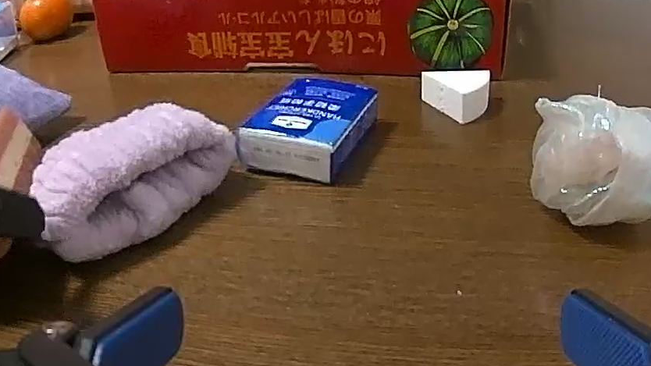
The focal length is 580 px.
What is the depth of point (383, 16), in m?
0.391
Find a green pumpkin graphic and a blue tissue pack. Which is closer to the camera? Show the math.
Green pumpkin graphic: pixel (452, 24), depth ≈ 38.7 cm
Blue tissue pack: pixel (309, 130), depth ≈ 28.5 cm
Compare the depths: 28.5 < 38.7
Answer: blue tissue pack
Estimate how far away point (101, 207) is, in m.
0.231
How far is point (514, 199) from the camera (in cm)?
27.4
